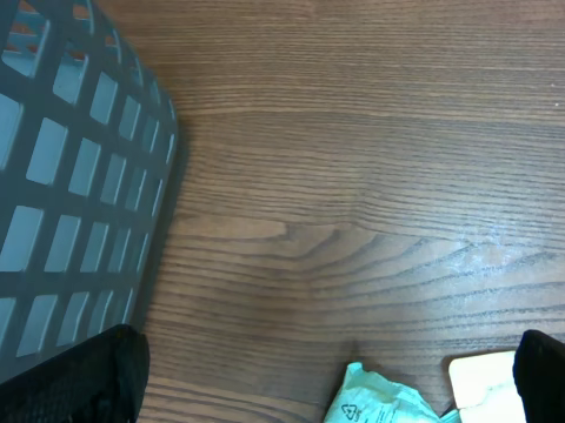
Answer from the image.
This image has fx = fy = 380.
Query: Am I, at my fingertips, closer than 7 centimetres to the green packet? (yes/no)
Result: No
